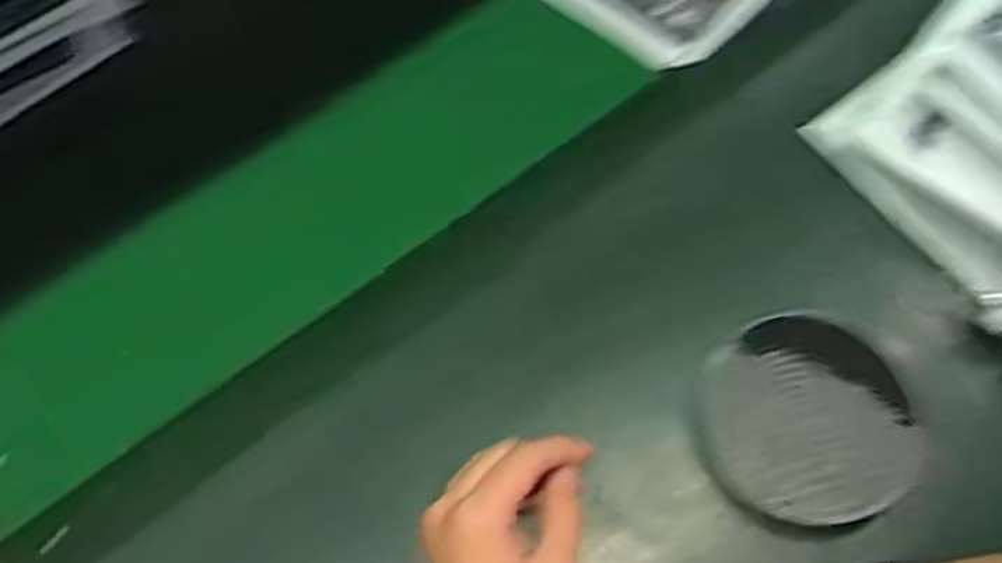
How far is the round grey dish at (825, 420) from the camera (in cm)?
54.9
